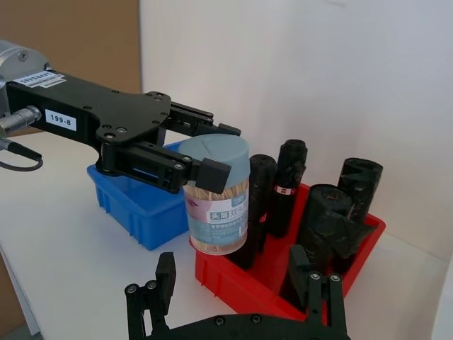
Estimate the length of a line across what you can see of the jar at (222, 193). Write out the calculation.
True span ≈ 4.4 cm
Edge pixels: (186, 198), (248, 191)
Span in the image = √((248 − 186)² + (198 − 191)²) = 62 px
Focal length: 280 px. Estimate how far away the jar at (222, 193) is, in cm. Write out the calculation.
Depth = focal length × true span ÷ span in the image = 280 × 4.4 ÷ 62 = 19.9 cm
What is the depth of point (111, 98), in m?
0.19
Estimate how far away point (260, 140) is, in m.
0.64
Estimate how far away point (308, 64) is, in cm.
51.1
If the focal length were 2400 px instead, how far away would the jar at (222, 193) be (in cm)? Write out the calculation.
Depth = focal length × true span ÷ span in the image = 2400 × 4.4 ÷ 62 = 170.3 cm
